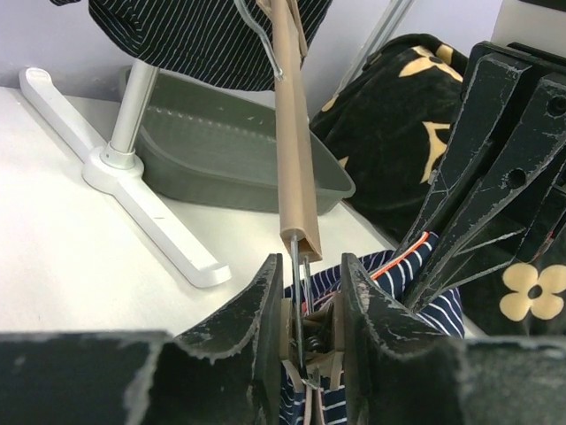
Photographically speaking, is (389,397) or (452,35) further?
(452,35)

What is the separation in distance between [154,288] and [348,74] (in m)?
0.716

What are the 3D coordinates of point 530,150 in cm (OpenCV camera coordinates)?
(10.4, -2.6, 15.1)

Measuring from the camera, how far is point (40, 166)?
0.416m

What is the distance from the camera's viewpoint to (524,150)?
0.153m

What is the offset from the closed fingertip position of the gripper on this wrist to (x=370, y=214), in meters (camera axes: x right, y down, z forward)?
(0.147, -0.015, 0.537)

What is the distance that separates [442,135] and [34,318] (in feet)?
1.883

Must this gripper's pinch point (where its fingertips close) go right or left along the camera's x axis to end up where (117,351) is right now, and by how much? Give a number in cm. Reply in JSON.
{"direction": "left", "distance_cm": 2.7}

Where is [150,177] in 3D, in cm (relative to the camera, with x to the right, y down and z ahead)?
(-15.0, -4.0, 45.4)

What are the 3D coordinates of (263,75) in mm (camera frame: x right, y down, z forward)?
(-16, -114, 323)

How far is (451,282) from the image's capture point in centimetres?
18.8

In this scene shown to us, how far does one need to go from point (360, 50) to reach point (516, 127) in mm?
790

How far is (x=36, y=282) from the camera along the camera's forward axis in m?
0.315

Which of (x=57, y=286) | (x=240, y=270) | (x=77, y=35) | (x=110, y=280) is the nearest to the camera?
(x=57, y=286)

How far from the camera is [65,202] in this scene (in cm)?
39.3

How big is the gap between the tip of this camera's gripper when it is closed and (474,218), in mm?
77

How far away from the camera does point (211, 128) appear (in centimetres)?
66.5

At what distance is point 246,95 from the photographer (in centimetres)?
75.9

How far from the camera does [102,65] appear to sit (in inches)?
21.78

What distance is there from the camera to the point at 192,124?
643 millimetres

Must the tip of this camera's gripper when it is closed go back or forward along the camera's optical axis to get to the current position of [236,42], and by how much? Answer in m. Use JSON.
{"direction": "forward", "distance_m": 0.158}

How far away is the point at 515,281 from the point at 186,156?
20.20 inches

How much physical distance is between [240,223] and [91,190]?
0.563ft

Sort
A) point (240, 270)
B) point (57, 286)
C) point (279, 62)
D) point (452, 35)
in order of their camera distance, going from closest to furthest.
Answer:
point (279, 62)
point (57, 286)
point (240, 270)
point (452, 35)

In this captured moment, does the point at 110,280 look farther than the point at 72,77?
No

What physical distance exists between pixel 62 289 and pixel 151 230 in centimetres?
10.5

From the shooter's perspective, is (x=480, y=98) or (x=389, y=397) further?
(x=480, y=98)
